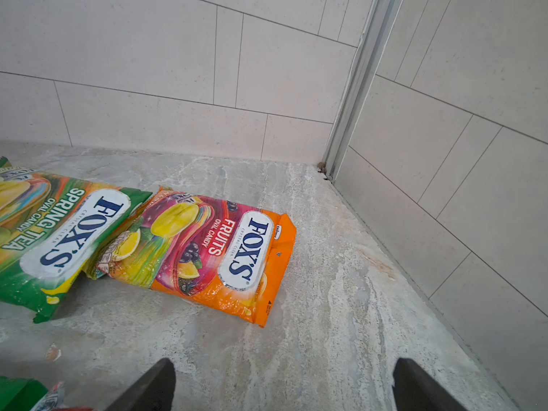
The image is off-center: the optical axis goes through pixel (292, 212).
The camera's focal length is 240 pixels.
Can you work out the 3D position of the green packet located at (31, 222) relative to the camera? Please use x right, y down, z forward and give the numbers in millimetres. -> [-208, -10, 202]
